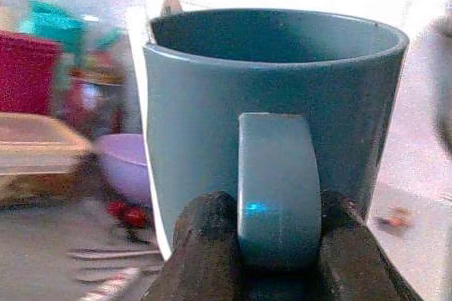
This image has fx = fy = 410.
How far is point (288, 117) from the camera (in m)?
0.09
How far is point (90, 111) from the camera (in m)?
0.57
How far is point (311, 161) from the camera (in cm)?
7.9
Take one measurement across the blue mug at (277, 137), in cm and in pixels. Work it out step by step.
Real size: about 6.8 cm
Opposite edges: (144, 125), (381, 148)
Apparent size = sqrt((381 - 144)^2 + (148 - 125)^2) = 238 px
